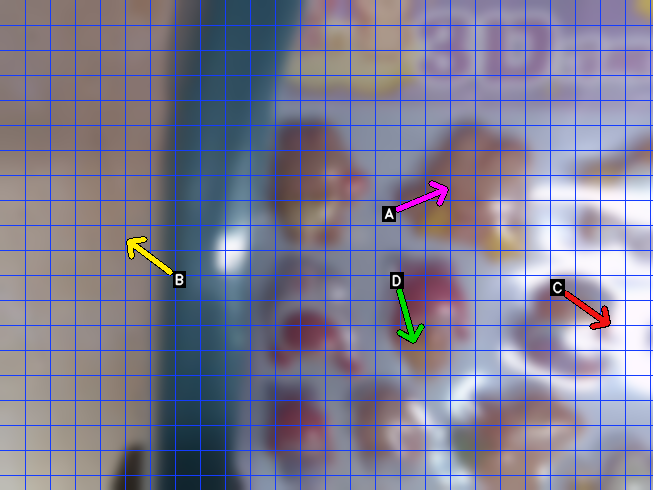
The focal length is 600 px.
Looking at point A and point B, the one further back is point B.
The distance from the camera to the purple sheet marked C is 0.11 m.
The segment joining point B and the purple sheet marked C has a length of 0.13 m.
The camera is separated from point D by 0.10 m.
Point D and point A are 0.02 m apart.
